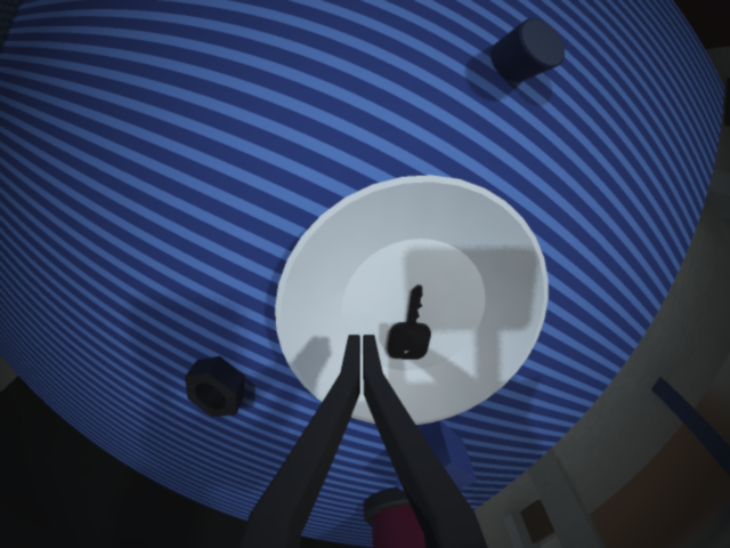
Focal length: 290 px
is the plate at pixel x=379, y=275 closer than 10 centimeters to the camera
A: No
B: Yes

A

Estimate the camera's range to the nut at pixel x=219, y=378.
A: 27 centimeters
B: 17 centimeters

B

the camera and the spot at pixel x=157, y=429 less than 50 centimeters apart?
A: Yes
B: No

A

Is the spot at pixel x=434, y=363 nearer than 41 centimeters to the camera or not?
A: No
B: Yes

B

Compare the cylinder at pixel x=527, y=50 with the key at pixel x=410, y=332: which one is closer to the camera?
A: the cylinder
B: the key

A

